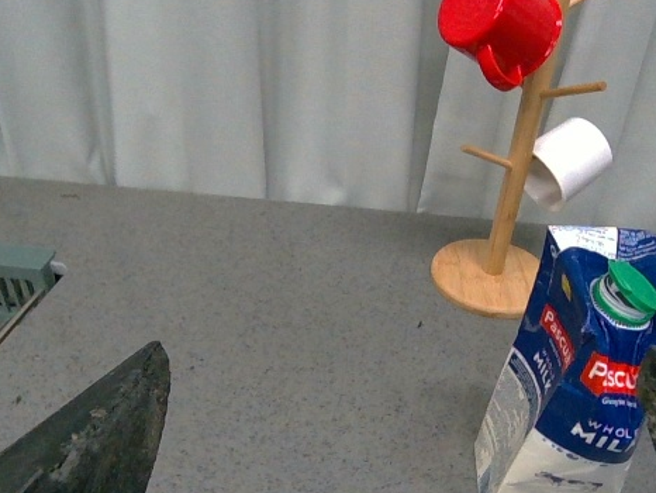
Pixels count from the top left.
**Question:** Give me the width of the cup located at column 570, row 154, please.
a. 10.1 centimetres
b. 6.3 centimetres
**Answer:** b

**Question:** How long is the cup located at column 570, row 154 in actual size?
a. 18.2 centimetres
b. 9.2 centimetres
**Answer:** b

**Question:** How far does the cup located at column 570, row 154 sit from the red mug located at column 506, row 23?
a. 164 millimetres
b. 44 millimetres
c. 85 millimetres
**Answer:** a

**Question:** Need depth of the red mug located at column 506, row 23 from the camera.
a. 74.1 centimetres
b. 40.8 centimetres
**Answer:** b

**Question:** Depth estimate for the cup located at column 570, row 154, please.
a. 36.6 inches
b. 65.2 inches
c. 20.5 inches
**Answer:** c

